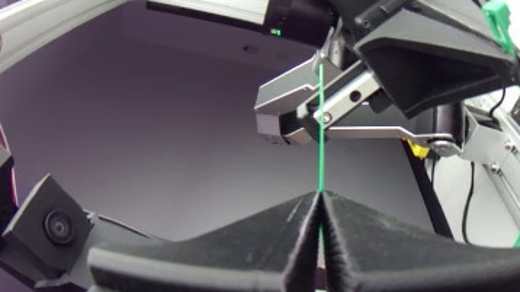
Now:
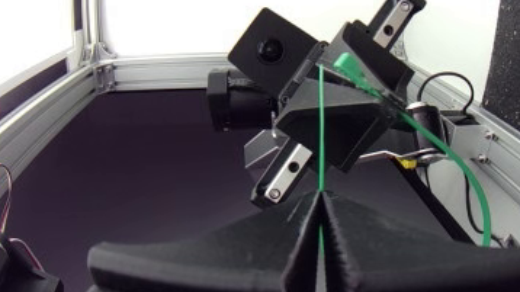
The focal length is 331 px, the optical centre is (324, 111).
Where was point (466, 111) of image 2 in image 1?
[493, 113]
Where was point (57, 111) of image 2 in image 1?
[82, 5]
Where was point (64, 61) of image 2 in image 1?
out of view
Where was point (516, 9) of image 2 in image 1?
out of view
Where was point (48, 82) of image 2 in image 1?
out of view
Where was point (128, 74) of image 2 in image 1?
out of view
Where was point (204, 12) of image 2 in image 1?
out of view
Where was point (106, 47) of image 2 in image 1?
out of view
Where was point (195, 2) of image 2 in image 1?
out of view
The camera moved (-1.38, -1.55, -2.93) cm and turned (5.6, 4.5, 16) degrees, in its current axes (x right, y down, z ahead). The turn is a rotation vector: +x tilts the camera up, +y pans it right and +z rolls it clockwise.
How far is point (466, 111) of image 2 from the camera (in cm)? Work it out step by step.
In image 1: (493, 113)
Lens distortion: too large to triangulate
Estimated depth ≈ 50.4 cm
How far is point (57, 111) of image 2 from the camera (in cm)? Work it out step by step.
In image 1: (82, 5)
Lens distortion: too large to triangulate
Estimated depth ≈ 48.0 cm
